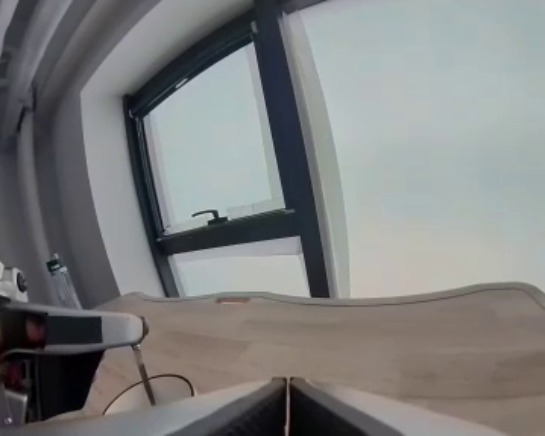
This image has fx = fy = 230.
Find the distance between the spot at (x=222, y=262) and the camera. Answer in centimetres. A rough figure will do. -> roughly 109 cm
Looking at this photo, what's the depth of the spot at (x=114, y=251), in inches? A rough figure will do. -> roughly 41 in
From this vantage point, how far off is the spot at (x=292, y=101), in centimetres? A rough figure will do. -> roughly 75 cm
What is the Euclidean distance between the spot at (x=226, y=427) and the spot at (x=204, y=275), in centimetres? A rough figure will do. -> roughly 119 cm
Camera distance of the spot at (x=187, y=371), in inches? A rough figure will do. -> roughly 11 in
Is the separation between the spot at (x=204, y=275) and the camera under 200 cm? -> yes
